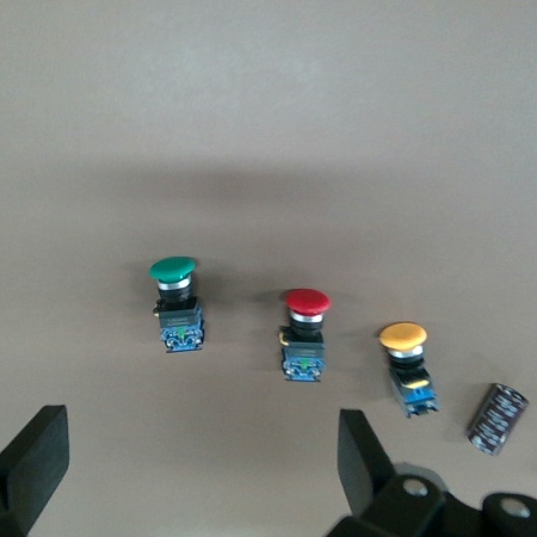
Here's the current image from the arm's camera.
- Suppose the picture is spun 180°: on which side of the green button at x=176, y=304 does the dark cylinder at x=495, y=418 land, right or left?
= left
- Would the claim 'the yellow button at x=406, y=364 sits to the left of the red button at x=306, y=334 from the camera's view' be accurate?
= no
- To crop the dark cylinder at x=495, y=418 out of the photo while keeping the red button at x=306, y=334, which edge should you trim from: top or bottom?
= bottom
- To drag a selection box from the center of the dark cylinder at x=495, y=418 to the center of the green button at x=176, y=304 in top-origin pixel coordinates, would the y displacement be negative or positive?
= negative
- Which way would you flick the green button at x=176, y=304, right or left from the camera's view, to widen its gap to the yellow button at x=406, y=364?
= left
